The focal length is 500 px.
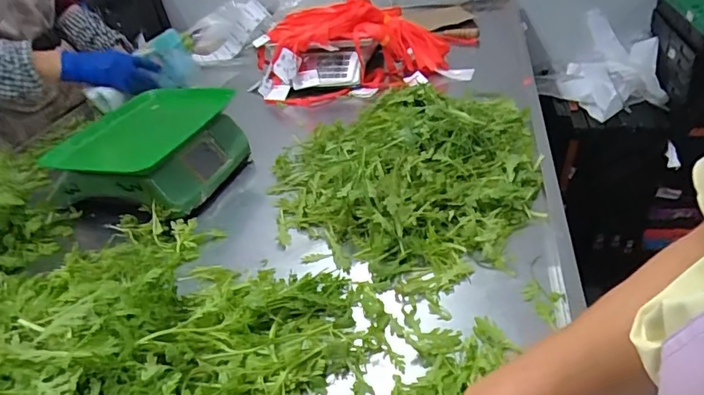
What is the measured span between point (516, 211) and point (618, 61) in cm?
109.1

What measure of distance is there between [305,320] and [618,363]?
0.33m

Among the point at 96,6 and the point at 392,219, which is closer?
the point at 392,219

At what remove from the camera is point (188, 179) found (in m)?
0.77

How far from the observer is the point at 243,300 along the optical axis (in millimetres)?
606

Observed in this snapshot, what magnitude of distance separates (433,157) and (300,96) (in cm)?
45.1

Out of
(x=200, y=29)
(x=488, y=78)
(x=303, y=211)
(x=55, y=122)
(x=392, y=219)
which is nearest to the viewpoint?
(x=392, y=219)

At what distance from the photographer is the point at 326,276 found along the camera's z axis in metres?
0.60

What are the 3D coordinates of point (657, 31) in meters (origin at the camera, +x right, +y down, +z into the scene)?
(0.890, -0.483, 1.448)

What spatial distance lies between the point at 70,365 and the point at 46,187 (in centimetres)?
55.4

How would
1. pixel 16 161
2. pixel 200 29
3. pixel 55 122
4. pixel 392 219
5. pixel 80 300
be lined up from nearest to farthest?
pixel 80 300
pixel 392 219
pixel 16 161
pixel 55 122
pixel 200 29

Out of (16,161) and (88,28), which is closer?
(16,161)

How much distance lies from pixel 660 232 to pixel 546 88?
1.809ft

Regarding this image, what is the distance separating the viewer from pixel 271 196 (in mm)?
810

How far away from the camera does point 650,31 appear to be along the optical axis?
1.48m

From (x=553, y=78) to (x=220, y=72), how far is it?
0.97 m

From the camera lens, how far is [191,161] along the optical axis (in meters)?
0.78

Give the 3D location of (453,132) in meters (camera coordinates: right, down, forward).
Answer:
(0.153, -0.098, 0.749)

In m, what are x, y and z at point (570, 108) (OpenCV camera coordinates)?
(0.611, -0.251, 1.394)

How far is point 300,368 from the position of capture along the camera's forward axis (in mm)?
506

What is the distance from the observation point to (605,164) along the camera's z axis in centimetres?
136.1

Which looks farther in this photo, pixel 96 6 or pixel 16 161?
pixel 96 6

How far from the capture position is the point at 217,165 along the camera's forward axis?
826mm
